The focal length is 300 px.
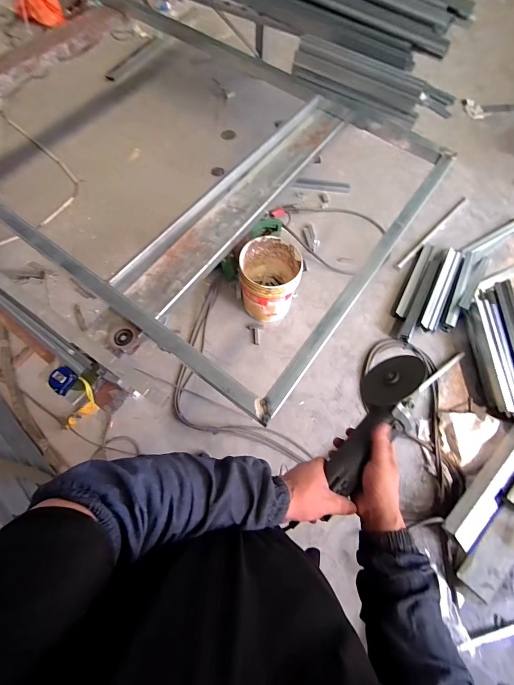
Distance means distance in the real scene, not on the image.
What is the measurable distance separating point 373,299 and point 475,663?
5.747 ft

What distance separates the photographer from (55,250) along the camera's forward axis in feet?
3.312

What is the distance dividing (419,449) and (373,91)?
185.4 centimetres

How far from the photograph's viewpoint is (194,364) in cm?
86.3

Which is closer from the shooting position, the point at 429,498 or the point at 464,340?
the point at 429,498

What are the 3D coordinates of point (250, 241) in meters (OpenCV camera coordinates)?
(-0.034, -0.525, 1.545)

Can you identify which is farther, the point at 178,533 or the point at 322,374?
the point at 322,374

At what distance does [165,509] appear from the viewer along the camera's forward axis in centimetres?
31.3

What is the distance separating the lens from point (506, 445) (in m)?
1.465

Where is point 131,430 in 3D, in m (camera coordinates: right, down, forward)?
(-0.623, 0.438, 1.469)

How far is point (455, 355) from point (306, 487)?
5.614 feet

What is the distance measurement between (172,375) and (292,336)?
28.47 inches

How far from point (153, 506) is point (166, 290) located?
805 millimetres

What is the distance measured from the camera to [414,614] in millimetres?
368

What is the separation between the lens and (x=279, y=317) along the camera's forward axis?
1766 mm

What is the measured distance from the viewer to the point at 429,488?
4.870 feet

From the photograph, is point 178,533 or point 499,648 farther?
point 499,648

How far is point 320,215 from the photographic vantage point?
2.210m

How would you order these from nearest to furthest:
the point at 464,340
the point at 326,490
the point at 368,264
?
the point at 326,490 → the point at 368,264 → the point at 464,340

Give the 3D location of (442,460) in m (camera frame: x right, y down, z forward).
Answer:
(0.952, 0.606, 1.526)

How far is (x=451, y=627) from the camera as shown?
1.248 m

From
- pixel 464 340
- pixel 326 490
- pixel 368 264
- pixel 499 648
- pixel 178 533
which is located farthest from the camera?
pixel 464 340

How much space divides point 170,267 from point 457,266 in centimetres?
185.5
